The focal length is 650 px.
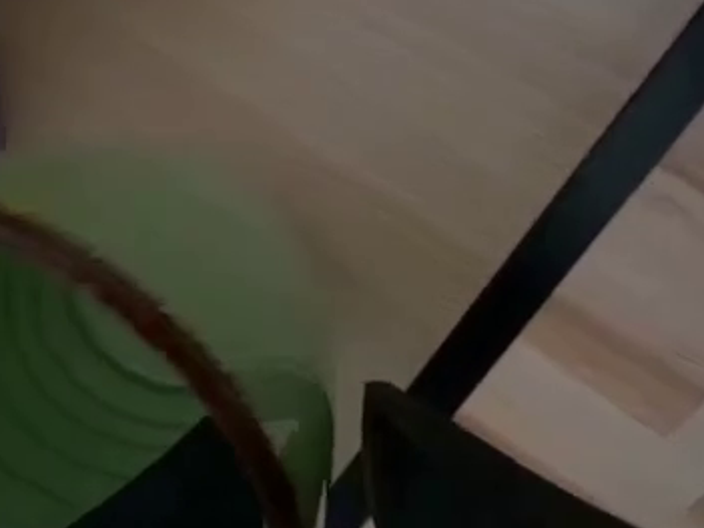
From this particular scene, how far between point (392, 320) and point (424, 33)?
67 mm

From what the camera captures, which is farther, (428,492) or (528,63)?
(528,63)

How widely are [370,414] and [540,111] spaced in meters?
0.09

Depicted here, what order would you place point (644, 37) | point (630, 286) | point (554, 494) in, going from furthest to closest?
1. point (630, 286)
2. point (644, 37)
3. point (554, 494)

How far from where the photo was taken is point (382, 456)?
0.09m

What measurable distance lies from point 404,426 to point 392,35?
3.92 inches

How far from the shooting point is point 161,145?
0.539 ft

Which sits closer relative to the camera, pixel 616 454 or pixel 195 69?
pixel 195 69

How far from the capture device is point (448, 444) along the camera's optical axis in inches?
3.18

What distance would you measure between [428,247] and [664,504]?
9.04 inches

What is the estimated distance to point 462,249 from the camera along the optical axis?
6.24 inches

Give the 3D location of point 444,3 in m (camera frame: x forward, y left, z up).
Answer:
(0.151, -0.020, 0.058)

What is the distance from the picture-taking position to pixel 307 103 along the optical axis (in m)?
0.16

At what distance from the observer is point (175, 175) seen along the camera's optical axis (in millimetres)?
165

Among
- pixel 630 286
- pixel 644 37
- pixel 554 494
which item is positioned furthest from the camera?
pixel 630 286

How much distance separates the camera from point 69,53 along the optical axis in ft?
0.54

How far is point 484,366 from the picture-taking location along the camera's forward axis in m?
0.13

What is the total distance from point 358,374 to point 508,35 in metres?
0.09

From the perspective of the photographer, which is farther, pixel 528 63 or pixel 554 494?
pixel 528 63

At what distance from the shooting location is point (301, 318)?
6.51 inches

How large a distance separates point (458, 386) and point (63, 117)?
0.399 ft

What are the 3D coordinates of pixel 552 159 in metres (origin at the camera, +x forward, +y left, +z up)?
(0.153, -0.044, 0.023)

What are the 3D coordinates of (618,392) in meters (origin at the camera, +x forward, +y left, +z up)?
(0.308, -0.119, -0.059)
